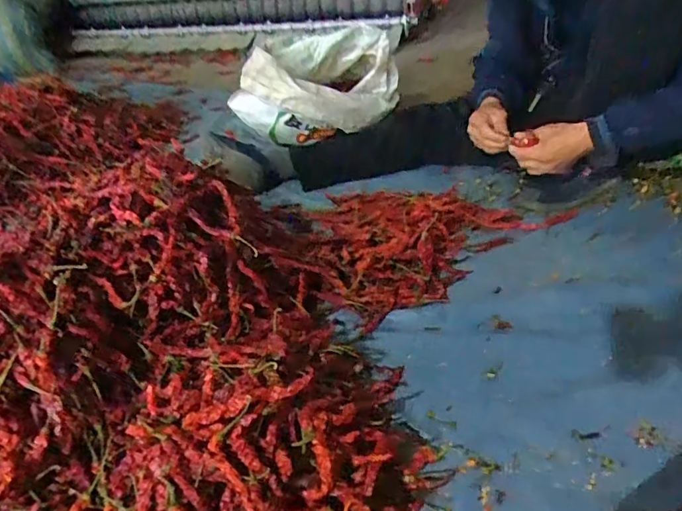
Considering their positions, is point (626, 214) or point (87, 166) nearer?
point (626, 214)

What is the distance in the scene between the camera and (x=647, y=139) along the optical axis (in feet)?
3.114

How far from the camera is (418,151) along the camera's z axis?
1335 mm

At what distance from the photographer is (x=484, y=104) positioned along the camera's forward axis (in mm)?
1015

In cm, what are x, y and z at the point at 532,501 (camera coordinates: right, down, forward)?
(20.3, 26.0, 53.8)

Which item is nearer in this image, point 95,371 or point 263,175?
point 95,371

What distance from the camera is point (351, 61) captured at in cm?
146.0

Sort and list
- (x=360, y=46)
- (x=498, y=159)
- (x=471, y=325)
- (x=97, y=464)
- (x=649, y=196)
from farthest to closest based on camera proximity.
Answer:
(x=360, y=46)
(x=498, y=159)
(x=649, y=196)
(x=471, y=325)
(x=97, y=464)

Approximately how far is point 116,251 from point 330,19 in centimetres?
231.2

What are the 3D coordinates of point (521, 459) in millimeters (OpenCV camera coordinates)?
(205, 232, 578)

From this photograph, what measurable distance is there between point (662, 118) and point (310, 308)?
2.342 ft

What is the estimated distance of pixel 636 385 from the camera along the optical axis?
25.20 inches

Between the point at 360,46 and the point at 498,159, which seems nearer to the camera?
the point at 498,159

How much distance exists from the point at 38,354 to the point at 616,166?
102.0cm

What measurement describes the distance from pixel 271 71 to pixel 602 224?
2.802 ft

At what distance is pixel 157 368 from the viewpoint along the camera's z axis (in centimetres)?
61.6

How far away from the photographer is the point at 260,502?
0.425m

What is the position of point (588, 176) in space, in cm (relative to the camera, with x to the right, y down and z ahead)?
(49.3, -15.8, 101.6)

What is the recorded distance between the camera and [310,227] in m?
1.042

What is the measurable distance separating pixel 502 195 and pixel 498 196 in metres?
0.012

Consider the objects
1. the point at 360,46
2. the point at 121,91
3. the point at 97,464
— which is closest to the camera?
the point at 97,464

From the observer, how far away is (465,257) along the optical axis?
902mm

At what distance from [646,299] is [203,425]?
66.0 cm
